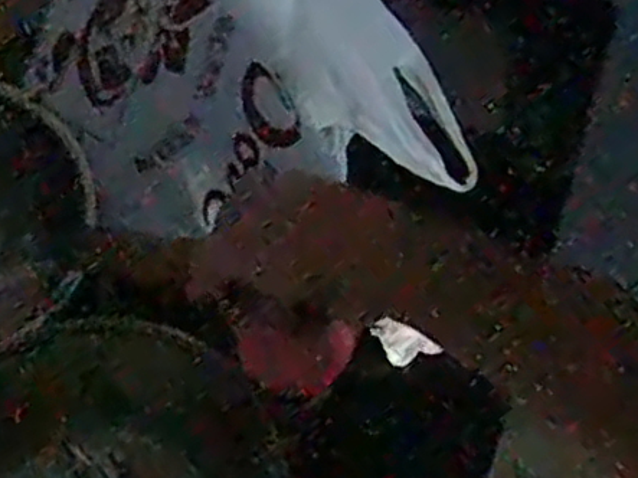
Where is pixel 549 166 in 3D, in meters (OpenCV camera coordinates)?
(0.190, -0.061, 0.798)

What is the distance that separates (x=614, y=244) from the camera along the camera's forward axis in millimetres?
752

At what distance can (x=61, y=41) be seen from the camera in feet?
2.38

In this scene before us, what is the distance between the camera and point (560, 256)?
789mm

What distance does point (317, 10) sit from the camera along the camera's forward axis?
76.8 centimetres

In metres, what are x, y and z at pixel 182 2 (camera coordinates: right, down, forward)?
(-0.108, -0.187, 0.719)

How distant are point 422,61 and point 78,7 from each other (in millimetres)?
301

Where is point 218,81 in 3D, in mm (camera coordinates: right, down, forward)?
(-80, -125, 728)

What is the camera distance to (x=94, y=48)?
0.72 m

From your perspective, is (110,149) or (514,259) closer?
(110,149)

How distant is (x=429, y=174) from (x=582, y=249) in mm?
135

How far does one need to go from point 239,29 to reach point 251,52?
0.068 ft

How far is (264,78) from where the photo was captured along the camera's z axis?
2.449 ft

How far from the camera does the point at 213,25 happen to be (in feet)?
2.39

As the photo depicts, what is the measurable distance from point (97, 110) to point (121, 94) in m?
0.02

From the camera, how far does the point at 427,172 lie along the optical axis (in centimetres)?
81.0

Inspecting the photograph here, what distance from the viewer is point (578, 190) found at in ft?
2.50

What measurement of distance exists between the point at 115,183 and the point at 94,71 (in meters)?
0.09

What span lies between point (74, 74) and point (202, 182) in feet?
0.44

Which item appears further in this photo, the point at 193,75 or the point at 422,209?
the point at 422,209
